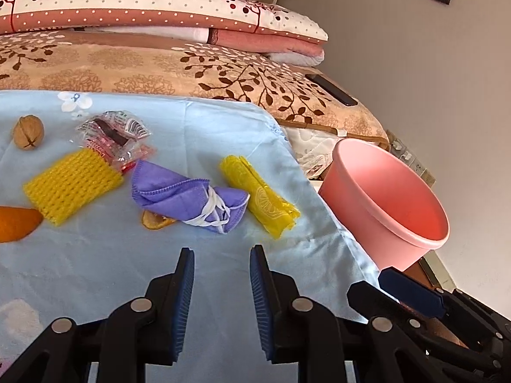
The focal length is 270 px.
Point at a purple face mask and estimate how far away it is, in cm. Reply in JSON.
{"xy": [161, 191], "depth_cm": 18.6}
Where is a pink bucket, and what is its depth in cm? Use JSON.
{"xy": [416, 220], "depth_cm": 37.0}
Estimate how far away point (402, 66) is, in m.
1.169
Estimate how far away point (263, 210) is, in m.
0.234
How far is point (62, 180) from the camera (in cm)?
19.4
